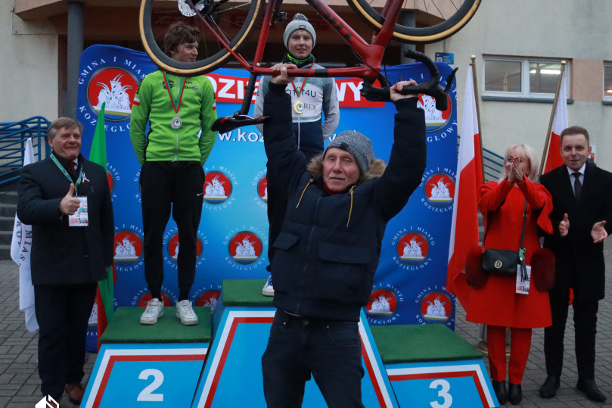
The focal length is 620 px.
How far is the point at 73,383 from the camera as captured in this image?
13.9 feet

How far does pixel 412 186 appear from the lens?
2.71 m

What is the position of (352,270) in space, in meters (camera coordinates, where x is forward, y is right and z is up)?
(2.72, 0.21, -0.29)

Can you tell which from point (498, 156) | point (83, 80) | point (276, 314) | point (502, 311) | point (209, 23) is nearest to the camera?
point (276, 314)

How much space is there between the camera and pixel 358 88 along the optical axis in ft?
19.6

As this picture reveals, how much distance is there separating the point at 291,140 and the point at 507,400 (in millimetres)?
2671

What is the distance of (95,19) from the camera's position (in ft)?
40.0

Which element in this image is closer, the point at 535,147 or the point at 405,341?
the point at 405,341

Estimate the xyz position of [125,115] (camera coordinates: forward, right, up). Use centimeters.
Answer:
(556, -162, 80)

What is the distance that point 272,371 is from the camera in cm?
280

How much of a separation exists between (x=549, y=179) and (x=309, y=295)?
2.64 m

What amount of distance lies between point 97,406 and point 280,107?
7.66ft

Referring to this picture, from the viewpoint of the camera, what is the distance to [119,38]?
1246cm

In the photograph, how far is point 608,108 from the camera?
530 inches

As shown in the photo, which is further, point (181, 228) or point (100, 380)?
point (181, 228)

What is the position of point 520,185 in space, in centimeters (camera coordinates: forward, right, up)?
(412, 144, 12)

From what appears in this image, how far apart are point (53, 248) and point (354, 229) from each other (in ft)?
7.14

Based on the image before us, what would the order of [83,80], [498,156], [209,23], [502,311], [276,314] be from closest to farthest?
[276,314], [209,23], [502,311], [83,80], [498,156]

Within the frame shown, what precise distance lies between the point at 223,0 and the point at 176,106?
126 cm

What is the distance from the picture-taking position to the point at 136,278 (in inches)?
218

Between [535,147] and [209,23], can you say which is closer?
[209,23]

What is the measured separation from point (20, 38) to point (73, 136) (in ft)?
31.8

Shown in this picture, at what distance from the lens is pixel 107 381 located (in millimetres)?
3974
